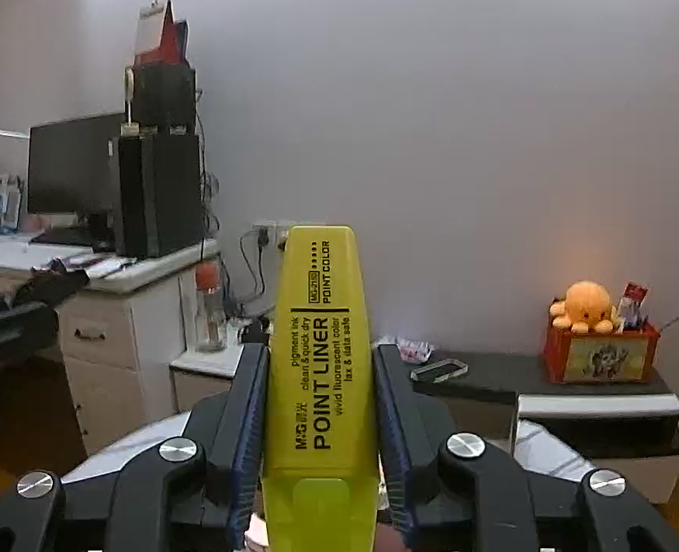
depth to the red box @ (598,352) = 117.4 cm
the surface at (607,413) depth (from camera) = 104.8 cm
the surface at (137,134) distance to camera = 121.3 cm
distance camera to the surface at (279,523) = 9.4 cm
